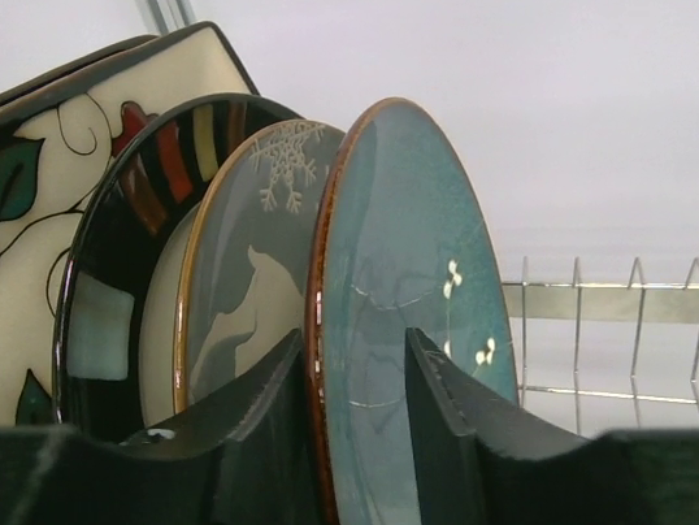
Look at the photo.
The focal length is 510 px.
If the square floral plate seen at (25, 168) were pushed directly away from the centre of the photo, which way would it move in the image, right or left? left
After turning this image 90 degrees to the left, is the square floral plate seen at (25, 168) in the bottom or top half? bottom
